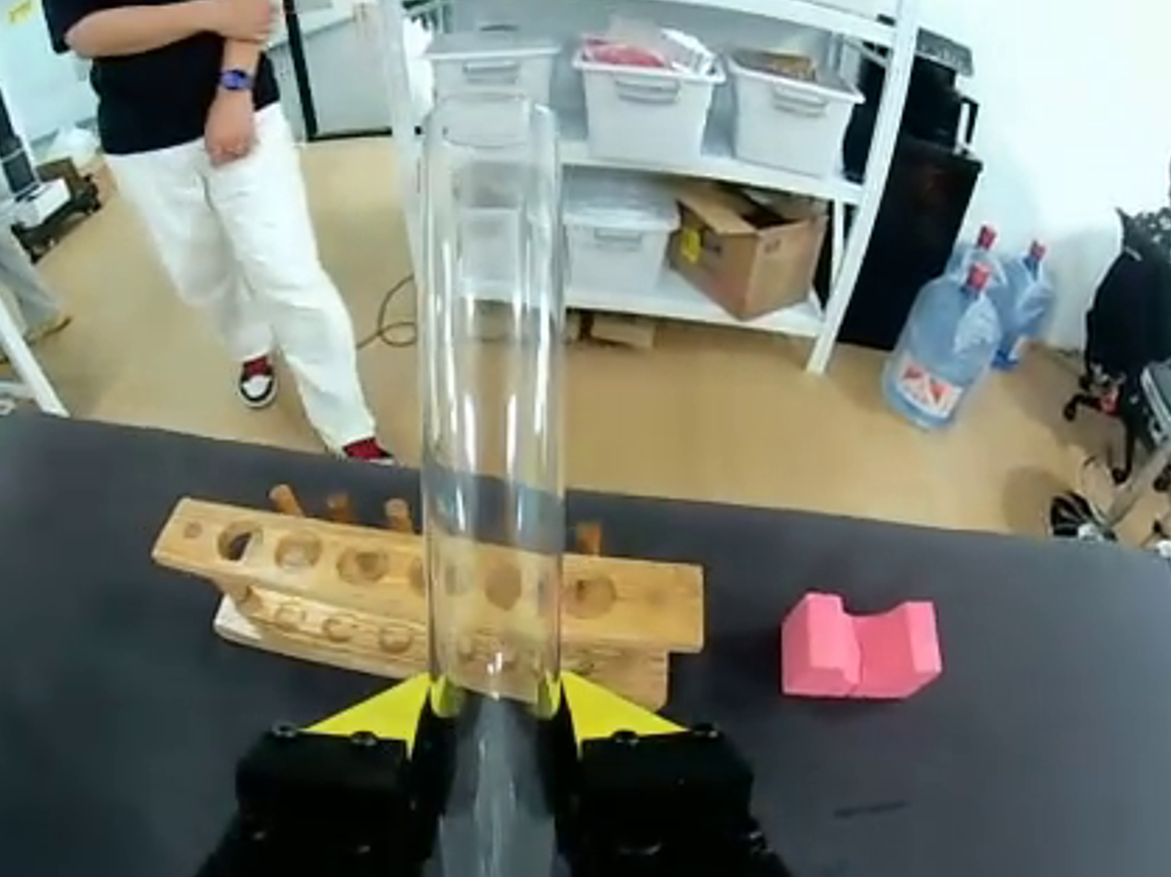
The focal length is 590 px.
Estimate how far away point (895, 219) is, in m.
1.274
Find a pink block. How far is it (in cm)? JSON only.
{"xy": [819, 651], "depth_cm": 24.6}
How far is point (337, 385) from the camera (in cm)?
126.7
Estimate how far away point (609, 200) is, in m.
1.411
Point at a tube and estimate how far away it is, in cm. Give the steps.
Location: (488, 301)
Opposite edges: (427, 572), (558, 572)
Apparent span = 558 - 427 = 131 px
Actual span ≈ 2.4 cm
Distance from the camera = focal length * actual span / apparent span = 590 * 2.4 / 131 = 10.8 cm
